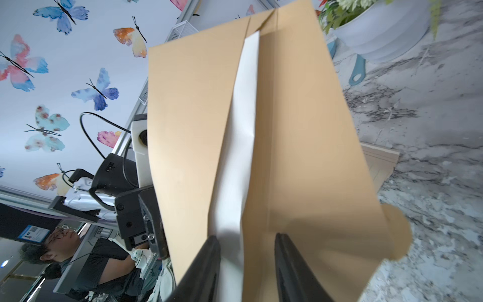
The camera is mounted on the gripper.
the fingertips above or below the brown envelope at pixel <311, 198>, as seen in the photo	below
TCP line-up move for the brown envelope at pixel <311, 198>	3.5 centimeters right; 2.8 centimeters up
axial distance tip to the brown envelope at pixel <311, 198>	0.5 centimeters
